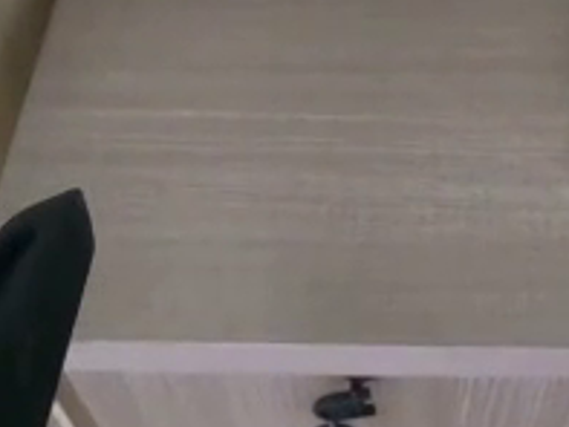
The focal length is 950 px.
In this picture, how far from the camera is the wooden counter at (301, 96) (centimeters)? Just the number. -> 49.2
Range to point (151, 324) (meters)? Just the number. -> 0.419
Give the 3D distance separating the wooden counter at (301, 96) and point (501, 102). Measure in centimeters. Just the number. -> 10.1
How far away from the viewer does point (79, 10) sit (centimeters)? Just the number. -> 54.1
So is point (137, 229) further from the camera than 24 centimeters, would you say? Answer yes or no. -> yes
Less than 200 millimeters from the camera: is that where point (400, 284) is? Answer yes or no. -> no
